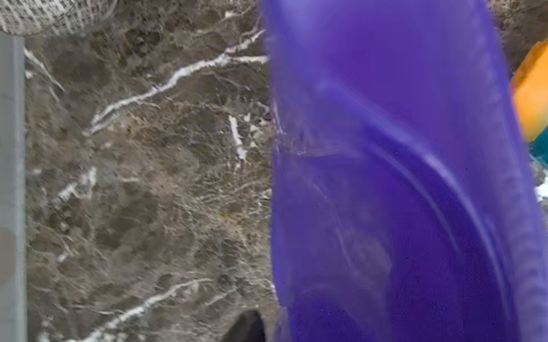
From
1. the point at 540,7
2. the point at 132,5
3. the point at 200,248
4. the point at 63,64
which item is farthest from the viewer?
the point at 63,64

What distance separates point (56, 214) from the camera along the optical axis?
1.407 ft

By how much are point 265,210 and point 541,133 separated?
0.224m

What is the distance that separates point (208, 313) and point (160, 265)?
0.060 metres

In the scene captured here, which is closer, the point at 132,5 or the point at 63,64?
the point at 132,5

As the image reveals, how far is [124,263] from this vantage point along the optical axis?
1.307ft

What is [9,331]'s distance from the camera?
1.603 ft

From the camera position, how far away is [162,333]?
382 mm

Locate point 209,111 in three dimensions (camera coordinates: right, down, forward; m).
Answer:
(-0.054, -0.052, 0.366)

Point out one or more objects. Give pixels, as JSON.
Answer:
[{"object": "purple boot", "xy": [390, 129]}]

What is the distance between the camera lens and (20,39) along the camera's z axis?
0.456 meters

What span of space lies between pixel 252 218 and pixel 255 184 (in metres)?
0.027

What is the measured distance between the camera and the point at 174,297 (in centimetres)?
37.7

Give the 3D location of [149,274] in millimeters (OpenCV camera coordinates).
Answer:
(-102, 82, 388)

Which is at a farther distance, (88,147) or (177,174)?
(88,147)

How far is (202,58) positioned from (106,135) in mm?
116

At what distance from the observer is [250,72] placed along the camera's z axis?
35.0 cm

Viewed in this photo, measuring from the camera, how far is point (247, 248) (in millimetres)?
350
